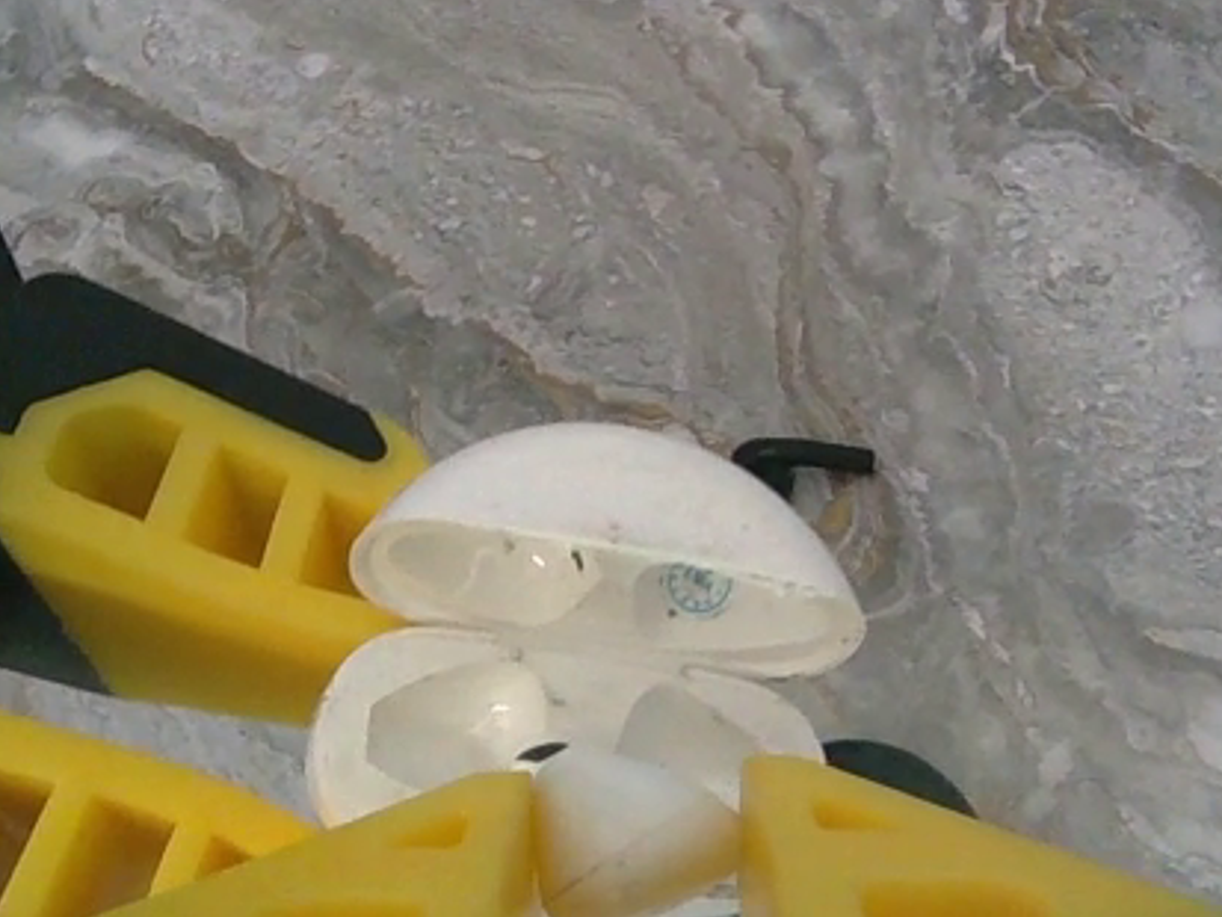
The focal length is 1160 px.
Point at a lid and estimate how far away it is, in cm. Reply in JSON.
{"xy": [569, 533], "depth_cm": 9.9}
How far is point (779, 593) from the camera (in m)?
0.102
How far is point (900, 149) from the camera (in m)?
0.300
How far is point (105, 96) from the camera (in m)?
0.372
